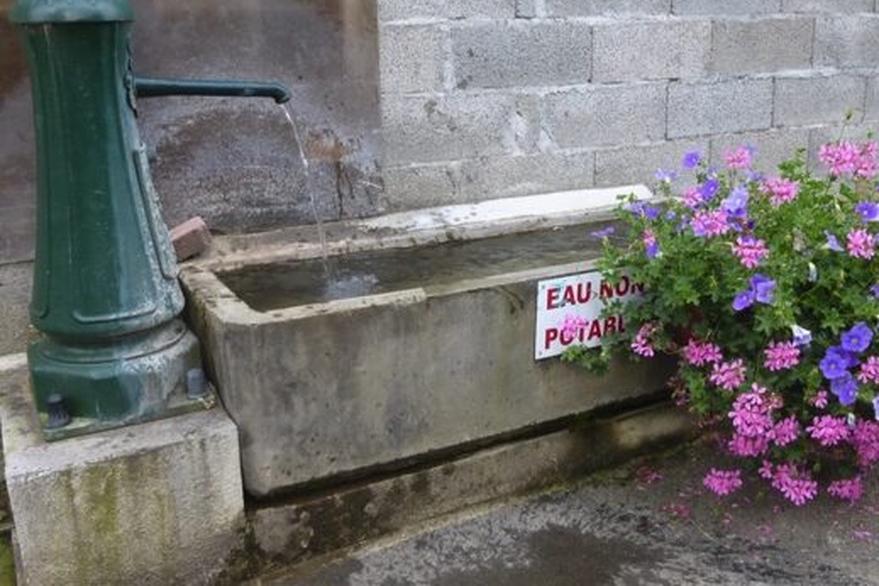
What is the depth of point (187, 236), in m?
2.93
